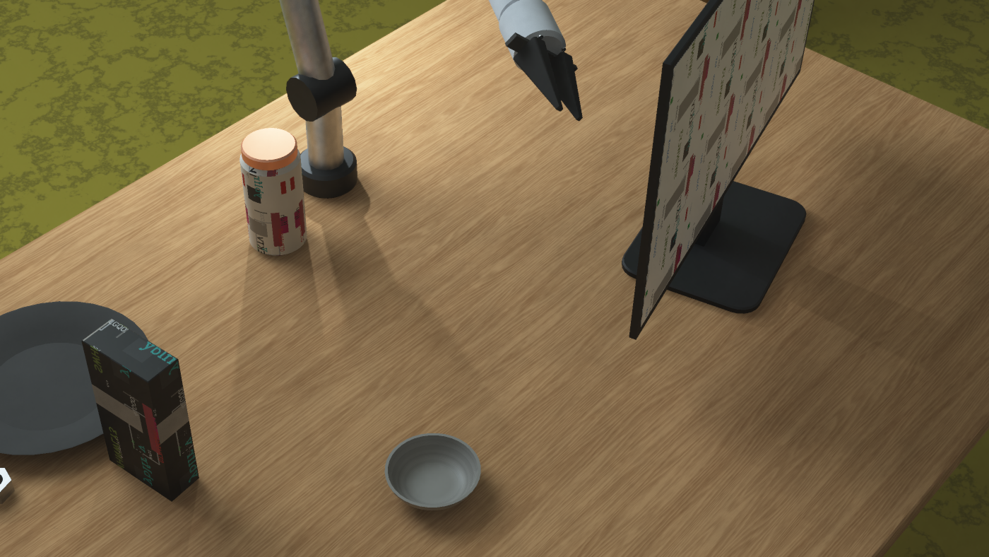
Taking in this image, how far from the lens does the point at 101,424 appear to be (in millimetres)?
1441

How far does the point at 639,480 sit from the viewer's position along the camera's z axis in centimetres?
147.7

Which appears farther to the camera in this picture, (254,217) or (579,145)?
(579,145)

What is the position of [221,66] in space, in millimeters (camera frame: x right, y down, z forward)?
(-604, -468, 3215)

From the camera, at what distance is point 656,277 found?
4.933 feet

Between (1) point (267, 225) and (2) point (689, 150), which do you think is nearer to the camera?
(2) point (689, 150)

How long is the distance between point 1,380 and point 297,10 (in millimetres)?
521

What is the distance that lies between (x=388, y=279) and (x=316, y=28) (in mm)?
300

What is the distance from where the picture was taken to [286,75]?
10.491 ft

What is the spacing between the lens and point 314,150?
1761 mm

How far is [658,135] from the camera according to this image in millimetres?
1336

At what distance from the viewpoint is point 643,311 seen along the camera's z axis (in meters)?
1.501

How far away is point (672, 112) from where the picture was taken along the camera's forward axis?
134.0 cm

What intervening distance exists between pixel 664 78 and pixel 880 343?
1.660 feet

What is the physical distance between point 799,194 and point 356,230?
21.88 inches

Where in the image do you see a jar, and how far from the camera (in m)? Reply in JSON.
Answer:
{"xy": [273, 191], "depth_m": 1.641}

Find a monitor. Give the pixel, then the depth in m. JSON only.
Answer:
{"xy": [706, 155], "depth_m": 1.532}

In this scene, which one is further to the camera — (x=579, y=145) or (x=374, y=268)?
(x=579, y=145)

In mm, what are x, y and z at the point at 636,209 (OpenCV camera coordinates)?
(175, -85, 1793)
